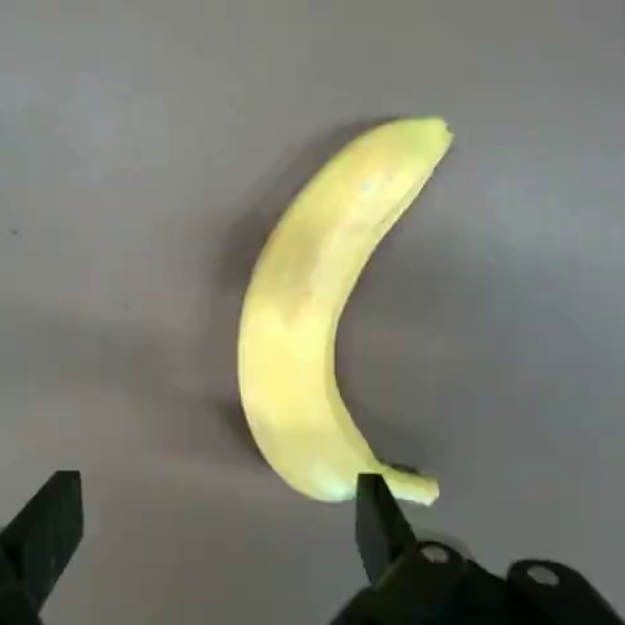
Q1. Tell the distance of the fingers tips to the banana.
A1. 9.8 cm

